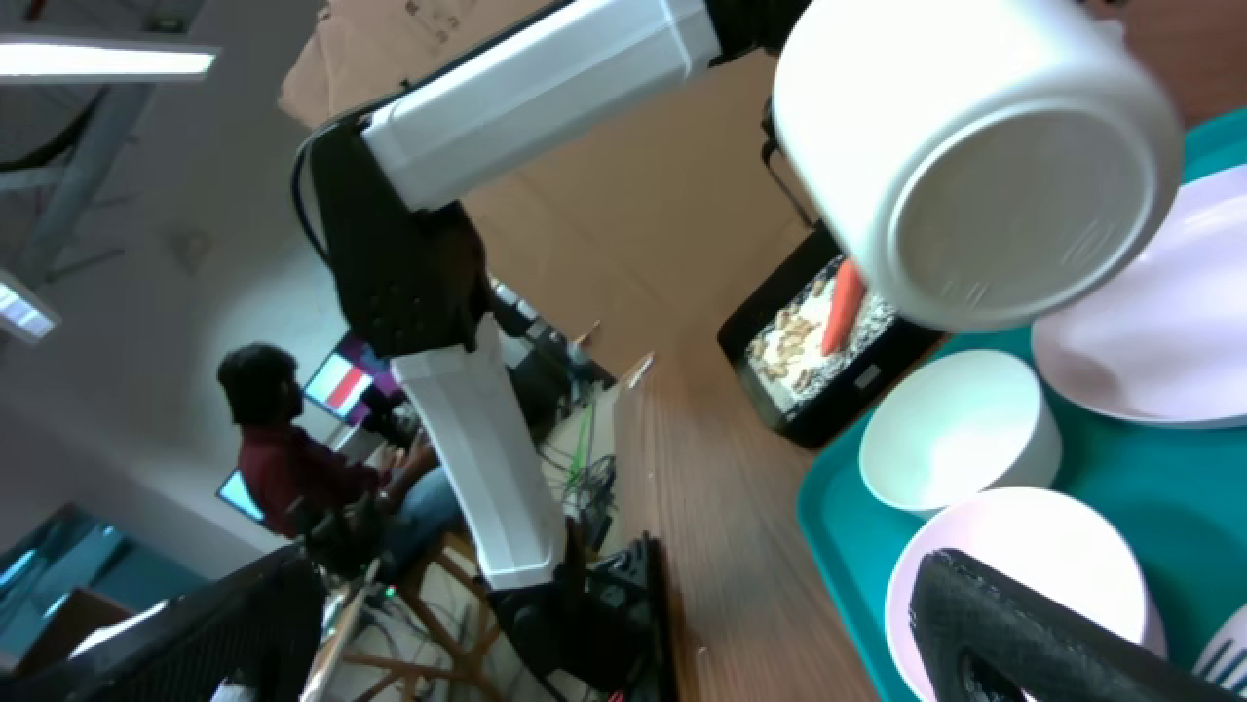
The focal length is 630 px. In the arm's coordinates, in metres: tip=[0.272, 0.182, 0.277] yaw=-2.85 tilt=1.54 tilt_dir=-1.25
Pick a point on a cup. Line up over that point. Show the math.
Cup: at (975, 166)
Going straight down, the gripper lands: below the picture
Gap right in the picture ≈ 0.082 m
Gap up in the picture ≈ 0.046 m
Picture right, in the arm's axes = (cos(yaw), sin(yaw)) = (cos(-2.85), sin(-2.85)) = (-0.958, -0.287)
Picture up, in the arm's axes = (-sin(yaw), cos(yaw)) = (0.287, -0.958)
Move = gap right × picture right + gap up × picture up = 0.082 × (-0.958, -0.287) + 0.046 × (0.287, -0.958) = (-0.065, -0.068) m
Target = tip + move = (0.272, 0.182) + (-0.065, -0.068) = (0.207, 0.114) m
Distance to move = √((-0.065)² + (-0.068)²) = 0.094 m
Lined up already (within 0.02 m)? 0.094 ≥ 0.02, so no
